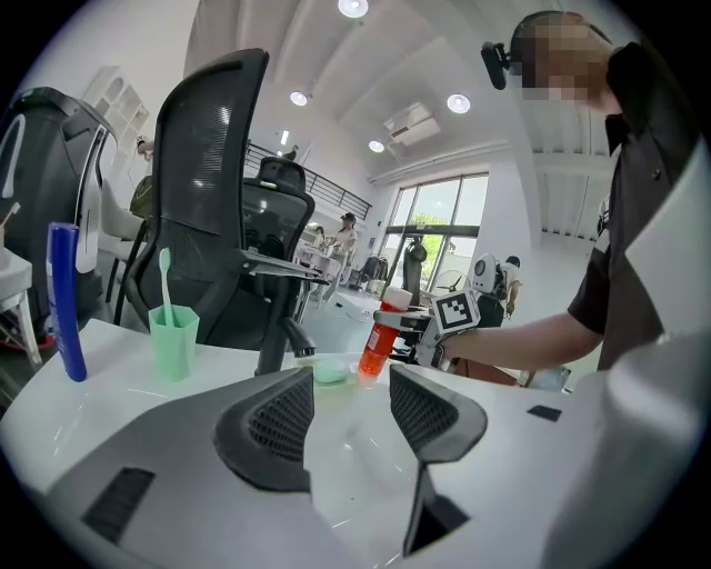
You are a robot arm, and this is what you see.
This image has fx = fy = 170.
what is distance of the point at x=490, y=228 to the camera 2.7 meters
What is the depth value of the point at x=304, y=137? 4.3 meters
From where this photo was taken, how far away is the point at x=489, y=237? 2.7 meters
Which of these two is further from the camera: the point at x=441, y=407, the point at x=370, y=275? the point at x=370, y=275
